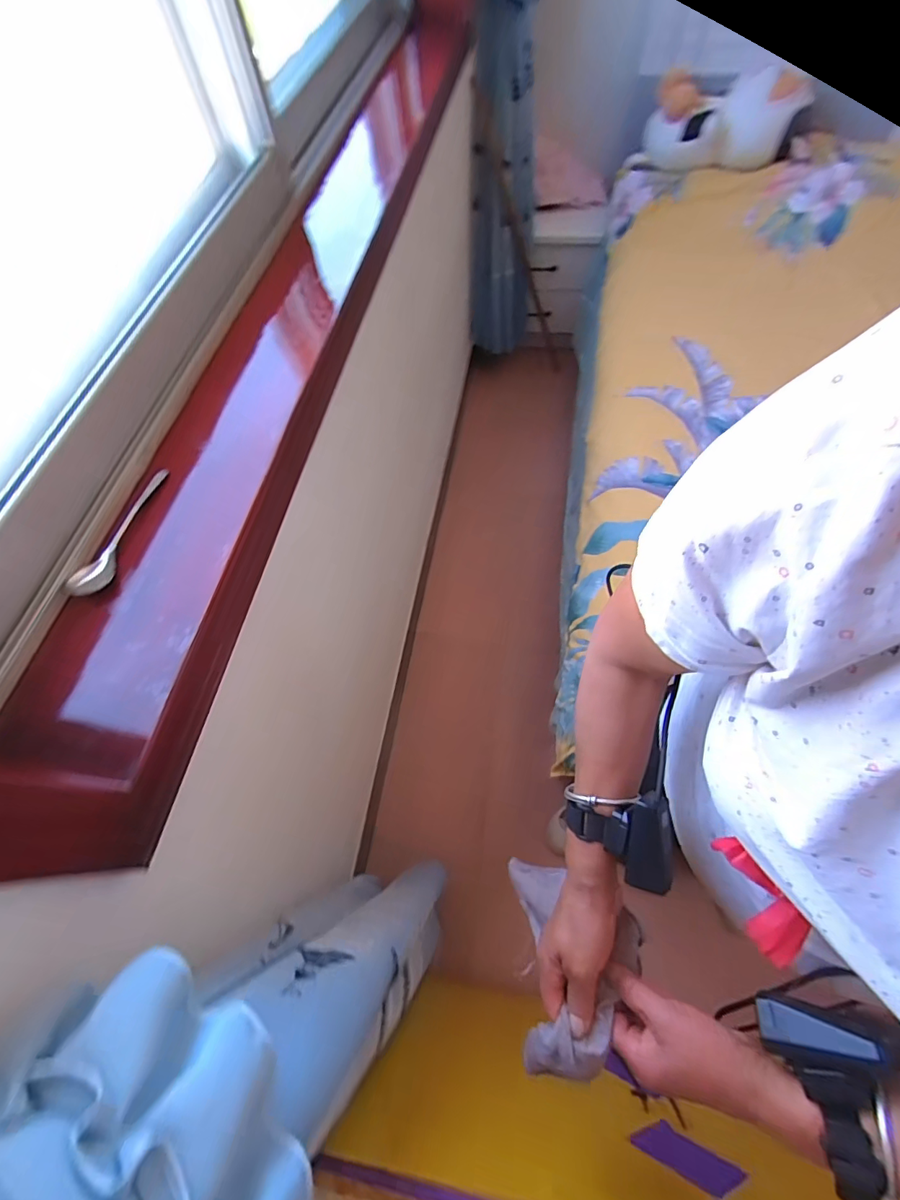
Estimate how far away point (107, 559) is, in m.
0.438
